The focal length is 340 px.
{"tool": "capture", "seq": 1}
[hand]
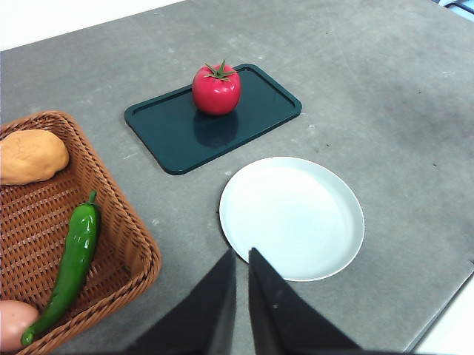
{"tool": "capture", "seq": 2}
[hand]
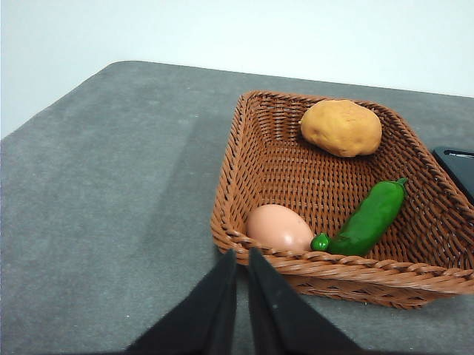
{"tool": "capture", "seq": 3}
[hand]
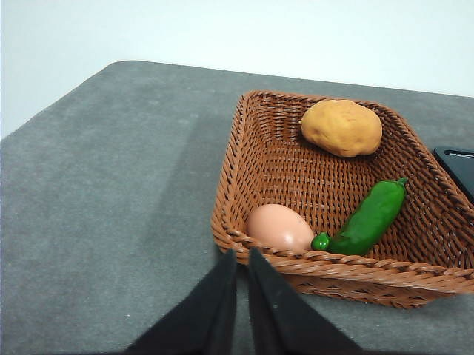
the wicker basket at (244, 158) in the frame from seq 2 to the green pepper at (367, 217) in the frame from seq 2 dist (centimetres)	11.7
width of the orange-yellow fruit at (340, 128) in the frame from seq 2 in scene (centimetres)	6.3
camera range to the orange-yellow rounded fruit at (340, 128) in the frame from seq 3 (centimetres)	37.1
